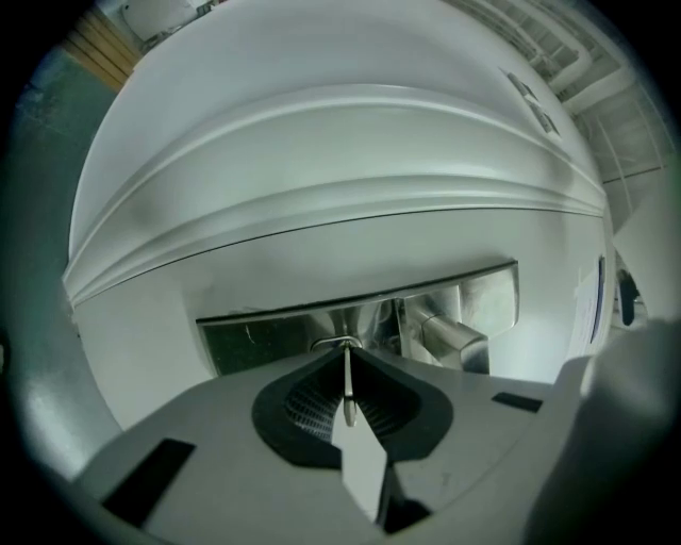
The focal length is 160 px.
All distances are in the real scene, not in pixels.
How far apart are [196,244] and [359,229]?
14.3 centimetres

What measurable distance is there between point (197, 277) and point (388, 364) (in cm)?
16.5

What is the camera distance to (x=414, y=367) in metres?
0.070

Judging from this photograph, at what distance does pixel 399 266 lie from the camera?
4.73 inches

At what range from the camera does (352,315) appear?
0.370 feet

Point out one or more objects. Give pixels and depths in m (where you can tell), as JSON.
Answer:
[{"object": "key", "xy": [347, 384]}, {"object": "door lock", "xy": [246, 337], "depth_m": 0.110}]

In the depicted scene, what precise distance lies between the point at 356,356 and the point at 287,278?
7.4cm

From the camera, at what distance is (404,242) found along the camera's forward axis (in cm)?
12.0

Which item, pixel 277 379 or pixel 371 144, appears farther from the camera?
pixel 371 144

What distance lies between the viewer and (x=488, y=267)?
122mm

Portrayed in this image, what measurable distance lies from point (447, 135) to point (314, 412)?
0.224 metres

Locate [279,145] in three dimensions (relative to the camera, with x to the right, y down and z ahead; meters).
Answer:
(-0.048, -0.096, 0.099)

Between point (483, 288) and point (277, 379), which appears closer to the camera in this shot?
point (277, 379)

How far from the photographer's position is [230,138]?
9.3 cm

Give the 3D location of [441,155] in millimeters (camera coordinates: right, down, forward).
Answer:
(84, -98, 107)

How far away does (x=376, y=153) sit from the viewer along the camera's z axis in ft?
0.348

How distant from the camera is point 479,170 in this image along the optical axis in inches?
4.41

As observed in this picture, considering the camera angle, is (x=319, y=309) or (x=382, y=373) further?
(x=319, y=309)
